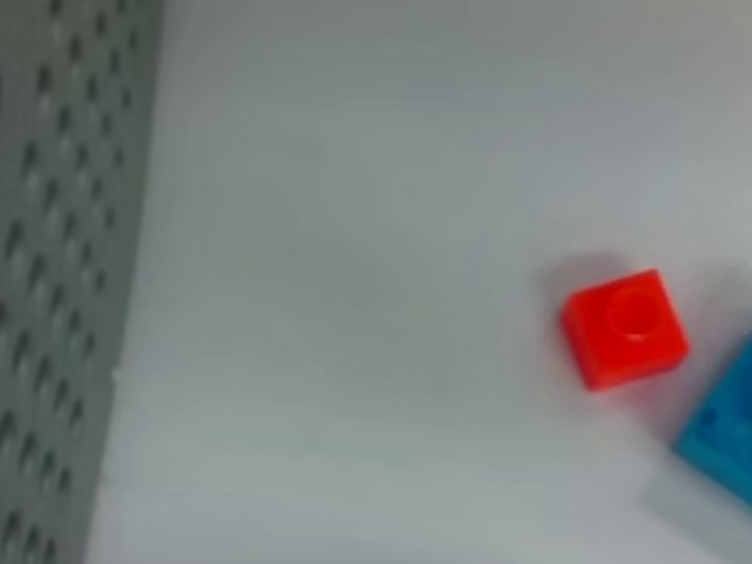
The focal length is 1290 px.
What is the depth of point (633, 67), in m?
0.24
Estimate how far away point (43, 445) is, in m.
0.17
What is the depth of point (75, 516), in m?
0.19
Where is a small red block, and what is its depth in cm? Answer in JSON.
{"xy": [623, 326], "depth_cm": 21.4}
